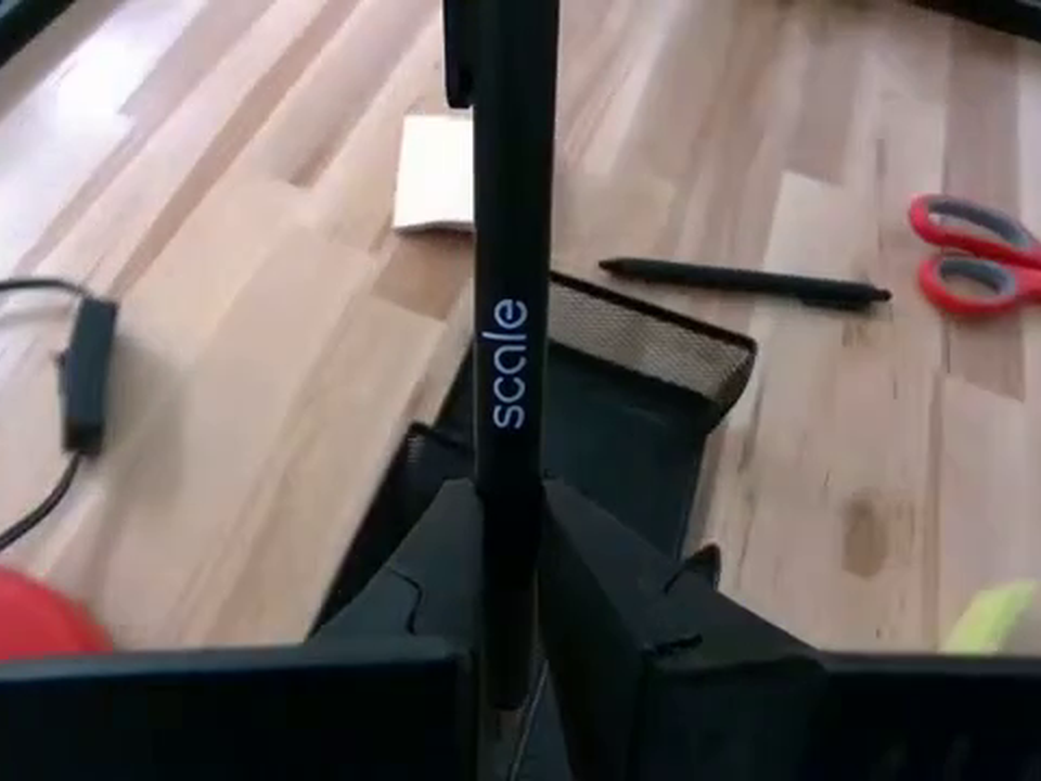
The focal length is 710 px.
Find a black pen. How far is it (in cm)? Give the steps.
Position in the image: (833, 293)
Edge pixels: (601, 268), (887, 300)
Apparent span = √((887 - 601)² + (300 - 268)²) = 288 px
Actual span ≈ 14.4 cm
Depth = focal length · actual span / apparent span = 710 · 14.4 / 288 = 35.5 cm
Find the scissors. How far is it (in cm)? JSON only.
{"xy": [1003, 259], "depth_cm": 36.0}
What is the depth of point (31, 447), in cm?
27.3
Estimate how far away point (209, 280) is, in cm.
31.7
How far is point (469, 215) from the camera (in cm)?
33.9
